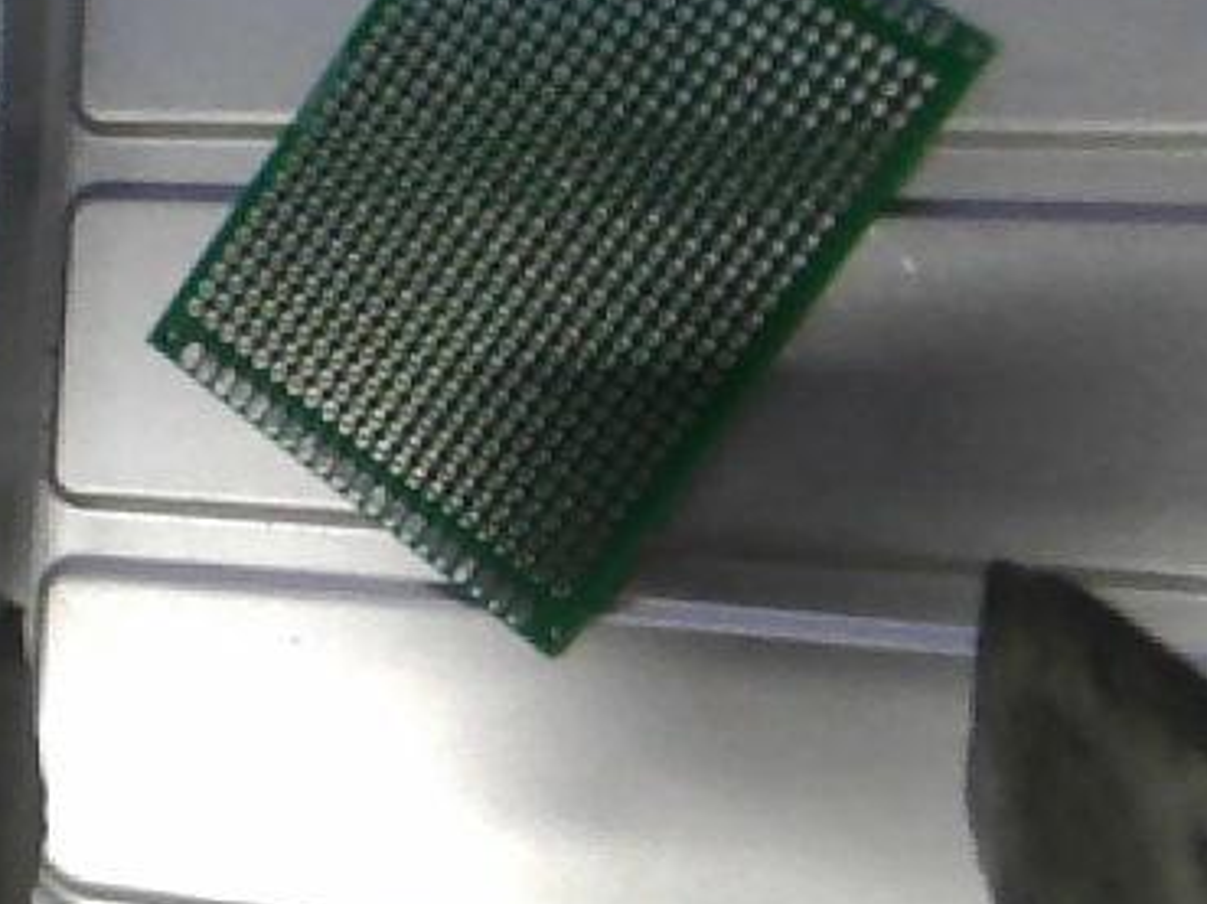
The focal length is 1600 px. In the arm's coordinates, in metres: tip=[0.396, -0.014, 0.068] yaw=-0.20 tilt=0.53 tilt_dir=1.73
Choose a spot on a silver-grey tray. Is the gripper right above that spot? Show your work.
Silver-grey tray: pixel (1176, 344)
Going straight down, the gripper lands at: (619, 640)
Offset right in the picture ~ 0.057 m
Offset up in the picture ~ 0.030 m
Picture right, in the arm's axes = (cos(yaw), sin(yaw)) = (cos(-0.20), sin(-0.20)) = (0.980, -0.199)
Picture up, in the arm's axes = (-sin(yaw), cos(yaw)) = (0.199, 0.980)
Move = offset right * picture right + offset up * picture up = 0.057 * (0.980, -0.199) + 0.030 * (0.199, 0.980) = (0.062, 0.018) m
New position = tip + move = (0.396, -0.014) + (0.062, 0.018) = (0.458, 0.004) m
Length of the move = sqrt(0.062**2 + 0.018**2) = 0.065 m
Lined up (within 0.02 m)? 0.065 >= 0.02, so no
